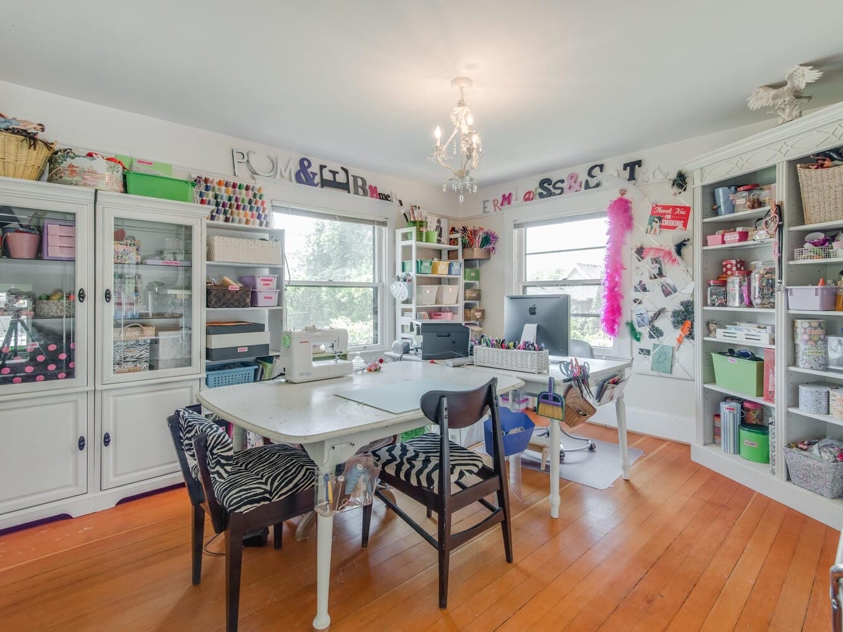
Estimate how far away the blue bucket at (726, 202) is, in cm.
293.0
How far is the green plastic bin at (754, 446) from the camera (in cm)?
278.9
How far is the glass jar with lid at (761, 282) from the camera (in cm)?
270.3
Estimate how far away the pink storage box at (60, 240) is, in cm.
233.4
